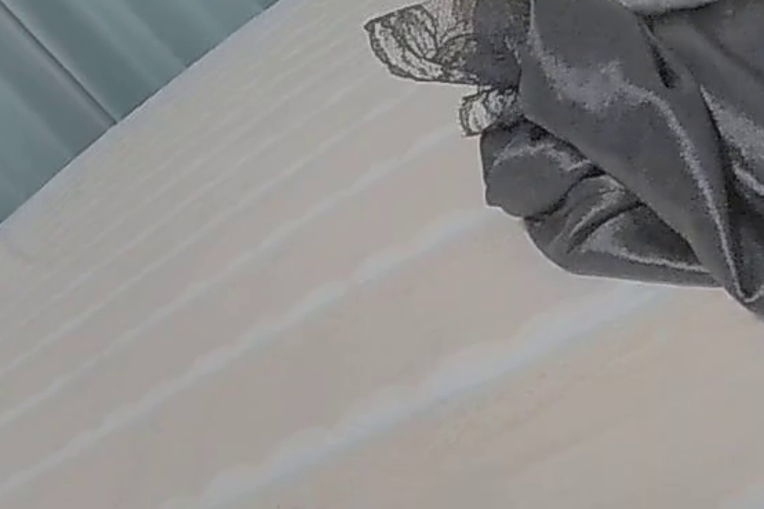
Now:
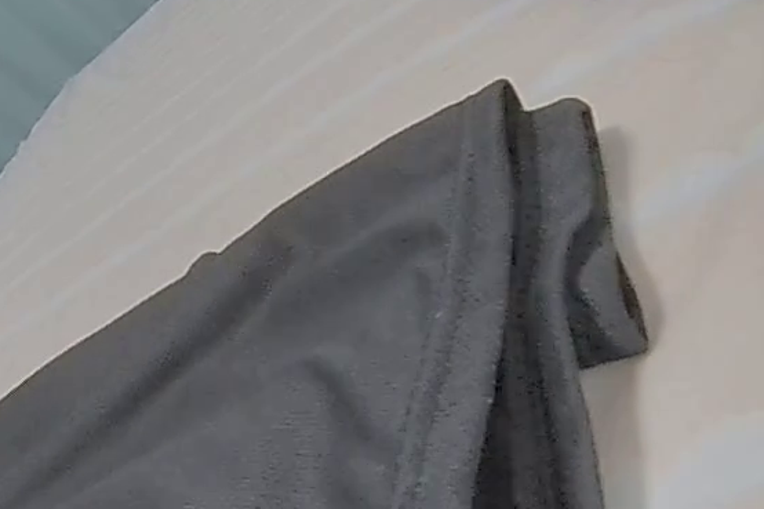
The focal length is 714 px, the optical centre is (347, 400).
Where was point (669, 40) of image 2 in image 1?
out of view
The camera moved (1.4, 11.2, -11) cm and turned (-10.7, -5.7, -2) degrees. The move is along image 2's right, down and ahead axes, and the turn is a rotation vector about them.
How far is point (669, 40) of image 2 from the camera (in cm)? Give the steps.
In image 1: out of view, so can't triangulate
Depth by eye: about 19.2 cm
